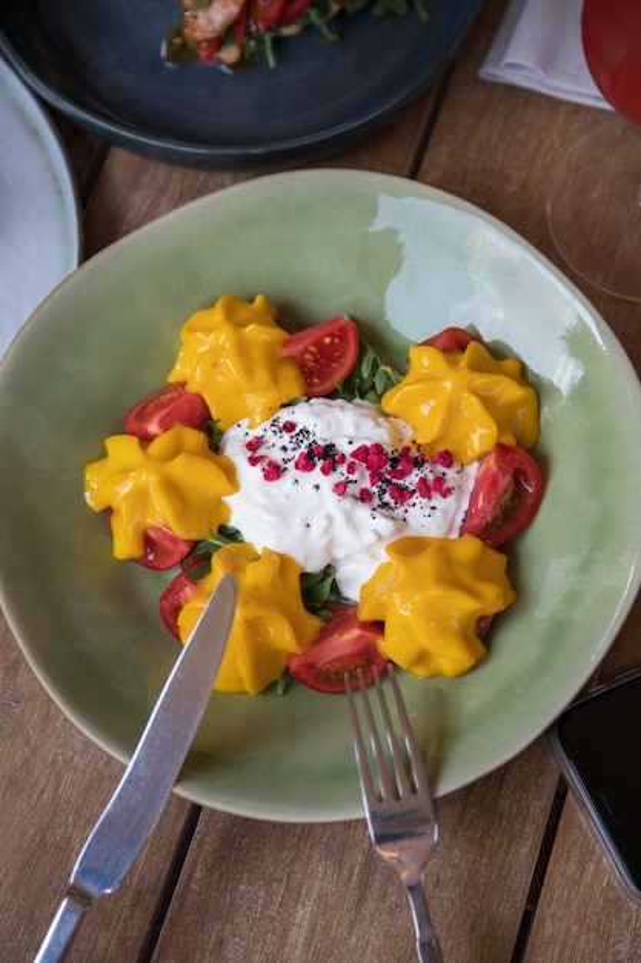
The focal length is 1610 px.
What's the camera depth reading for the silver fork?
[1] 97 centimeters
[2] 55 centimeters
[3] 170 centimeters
2
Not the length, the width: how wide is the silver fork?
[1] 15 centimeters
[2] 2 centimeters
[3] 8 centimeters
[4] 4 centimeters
2
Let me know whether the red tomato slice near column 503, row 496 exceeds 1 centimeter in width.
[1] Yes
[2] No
1
